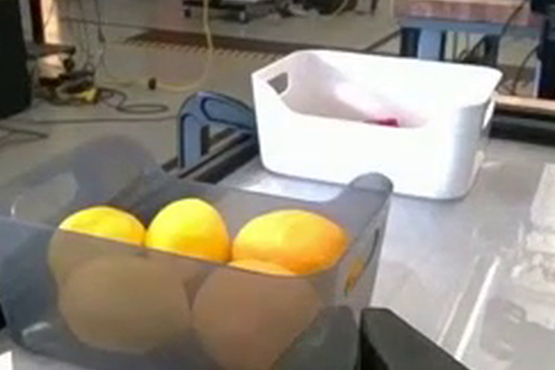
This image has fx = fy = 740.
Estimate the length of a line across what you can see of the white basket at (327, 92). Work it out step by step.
True span ≈ 18.5 cm
Edges: (258, 111), (487, 136)
Span in the image = sqrt((487 - 258)^2 + (136 - 111)^2) = 230 px
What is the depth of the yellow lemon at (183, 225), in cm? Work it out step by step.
True span ≈ 4.4 cm
Edges: (153, 220), (227, 234)
Span in the image = sqrt((227 - 153)^2 + (234 - 220)^2) = 75 px
Depth = focal length * true span / span in the image = 740 * 4.4 / 75 = 43.4 cm
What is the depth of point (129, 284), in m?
0.34
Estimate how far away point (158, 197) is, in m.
0.47
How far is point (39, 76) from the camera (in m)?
3.86
